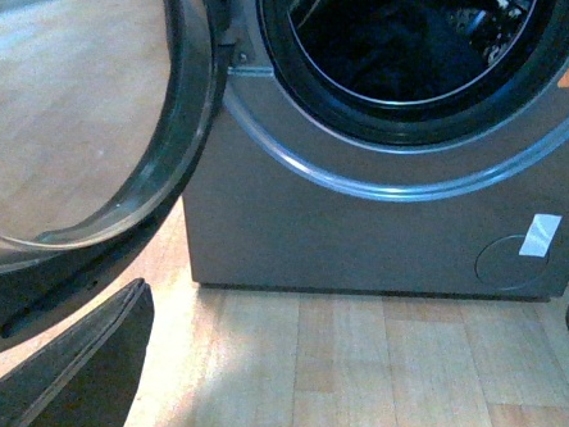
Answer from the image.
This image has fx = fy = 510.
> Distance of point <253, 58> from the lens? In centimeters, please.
63.1 centimeters
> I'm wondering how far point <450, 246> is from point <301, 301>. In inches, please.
10.2 inches
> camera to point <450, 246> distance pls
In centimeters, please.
79.8 centimeters
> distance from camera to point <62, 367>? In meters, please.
0.076 meters
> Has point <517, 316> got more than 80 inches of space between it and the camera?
Nope
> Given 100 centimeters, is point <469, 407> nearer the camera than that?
Yep
